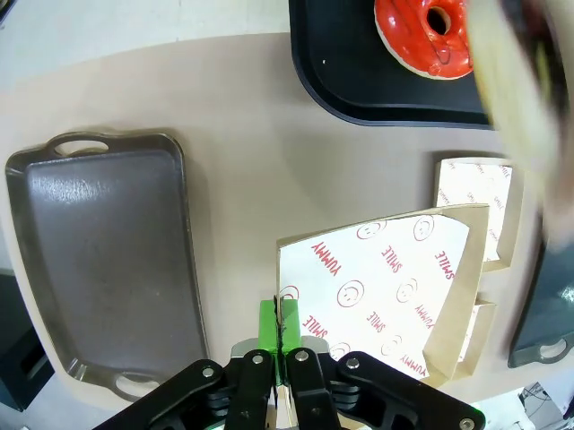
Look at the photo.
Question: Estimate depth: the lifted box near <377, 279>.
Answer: 16.3 centimeters

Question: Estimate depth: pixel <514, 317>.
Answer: 41.8 centimeters

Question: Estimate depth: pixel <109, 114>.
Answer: 33.4 centimeters

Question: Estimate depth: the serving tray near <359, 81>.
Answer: 32.3 centimeters

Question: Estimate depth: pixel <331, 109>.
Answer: 32.1 centimeters

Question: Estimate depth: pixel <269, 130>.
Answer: 34.2 centimeters

